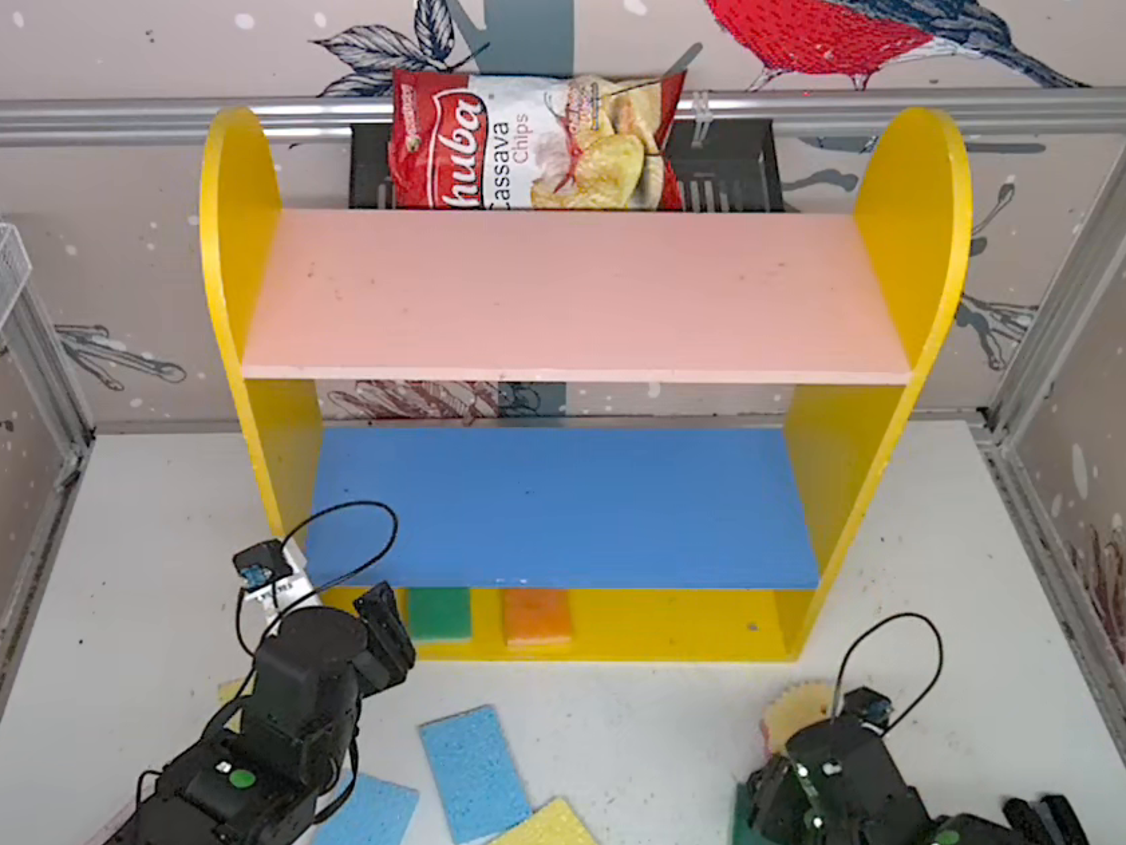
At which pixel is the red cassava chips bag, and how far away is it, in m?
(462, 142), 0.884 m
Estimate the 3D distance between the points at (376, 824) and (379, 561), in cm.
39.1
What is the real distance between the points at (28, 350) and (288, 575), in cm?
62.8
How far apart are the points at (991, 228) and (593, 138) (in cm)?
49.9
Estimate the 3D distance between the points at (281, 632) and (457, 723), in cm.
38.0
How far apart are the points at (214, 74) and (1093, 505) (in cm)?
106.2
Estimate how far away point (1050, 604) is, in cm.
106.8
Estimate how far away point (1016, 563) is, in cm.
110.3
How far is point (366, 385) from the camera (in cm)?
123.9
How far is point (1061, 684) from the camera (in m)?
1.002
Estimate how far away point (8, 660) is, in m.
1.079
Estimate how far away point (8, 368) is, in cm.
113.9
